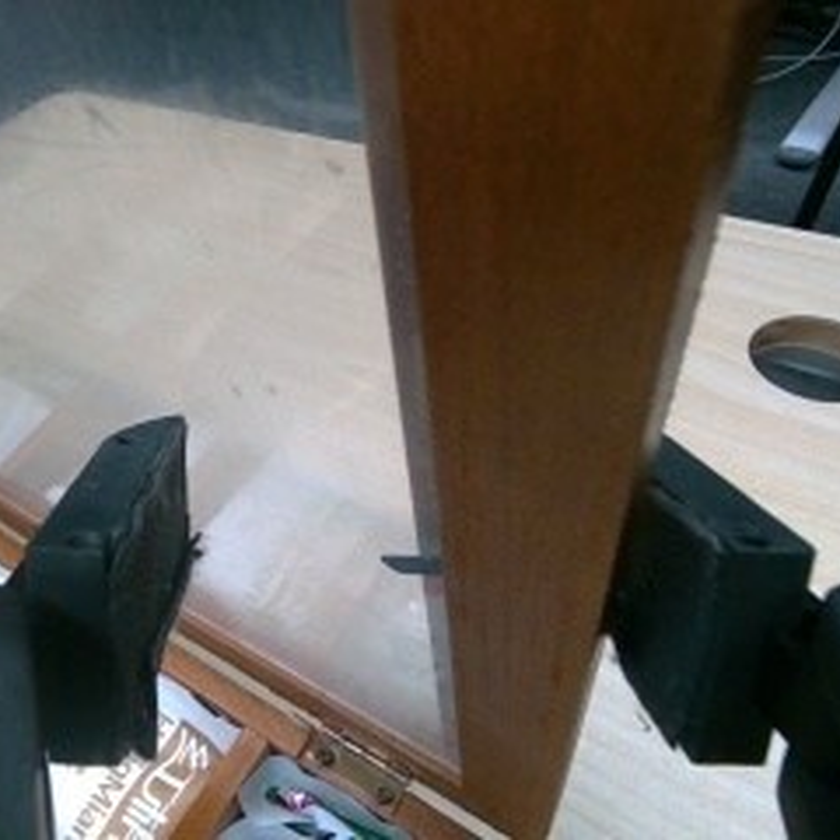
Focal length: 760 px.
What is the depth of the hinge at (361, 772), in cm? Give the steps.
Physical size ≈ 2.4 cm
Edge pixels: (308, 742), (399, 793)
Apparent size = sqrt((399 - 308)^2 + (793 - 742)^2) = 104 px
Depth = focal length * physical size / apparent size = 760 * 2.4 / 104 = 17.5 cm
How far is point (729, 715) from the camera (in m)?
0.070
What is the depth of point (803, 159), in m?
1.402
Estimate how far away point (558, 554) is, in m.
0.071
